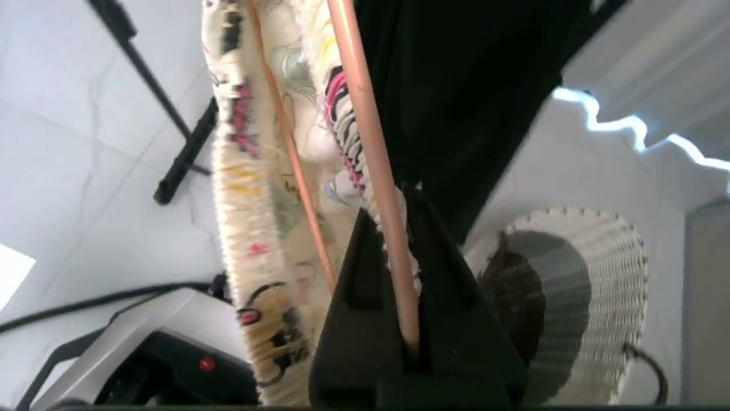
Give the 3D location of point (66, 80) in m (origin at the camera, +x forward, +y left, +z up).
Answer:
(1.170, 0.947, 0.403)

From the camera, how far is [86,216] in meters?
1.051

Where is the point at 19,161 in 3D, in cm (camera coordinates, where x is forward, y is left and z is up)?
(107.5, 100.8, 13.1)

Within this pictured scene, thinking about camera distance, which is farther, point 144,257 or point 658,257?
point 658,257

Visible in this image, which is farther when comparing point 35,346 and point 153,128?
point 153,128

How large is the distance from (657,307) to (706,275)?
0.189m

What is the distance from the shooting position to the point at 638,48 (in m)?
1.120

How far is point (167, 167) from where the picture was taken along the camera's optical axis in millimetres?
1121

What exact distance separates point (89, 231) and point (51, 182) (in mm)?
197

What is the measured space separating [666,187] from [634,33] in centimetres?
56.7

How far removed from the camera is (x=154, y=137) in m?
1.145

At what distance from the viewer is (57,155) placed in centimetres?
109.4

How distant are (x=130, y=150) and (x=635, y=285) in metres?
1.352

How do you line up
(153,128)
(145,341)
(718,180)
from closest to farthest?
(145,341) < (153,128) < (718,180)

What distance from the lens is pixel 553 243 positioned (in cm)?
87.8

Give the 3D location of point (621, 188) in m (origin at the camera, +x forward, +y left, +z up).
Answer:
(1.274, -0.905, 0.059)

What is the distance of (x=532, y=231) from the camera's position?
2.755 ft

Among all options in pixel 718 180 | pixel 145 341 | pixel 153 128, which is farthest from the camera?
pixel 718 180

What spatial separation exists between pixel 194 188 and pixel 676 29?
145.5cm

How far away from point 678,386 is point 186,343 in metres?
1.361

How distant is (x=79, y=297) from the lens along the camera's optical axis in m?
0.982

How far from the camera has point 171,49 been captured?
1245 millimetres

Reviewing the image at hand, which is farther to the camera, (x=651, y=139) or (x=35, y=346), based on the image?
(x=651, y=139)
